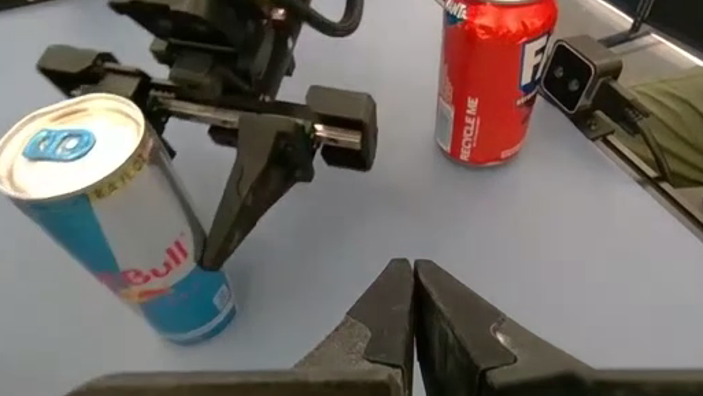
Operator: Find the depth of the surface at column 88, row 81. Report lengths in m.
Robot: 0.243
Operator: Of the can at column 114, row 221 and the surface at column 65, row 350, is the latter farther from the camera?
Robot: Yes.
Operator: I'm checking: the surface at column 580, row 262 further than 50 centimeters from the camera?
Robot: No.
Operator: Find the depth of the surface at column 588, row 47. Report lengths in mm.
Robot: 316
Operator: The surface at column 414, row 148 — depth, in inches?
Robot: 13.2
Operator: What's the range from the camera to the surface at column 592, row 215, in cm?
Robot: 28.2
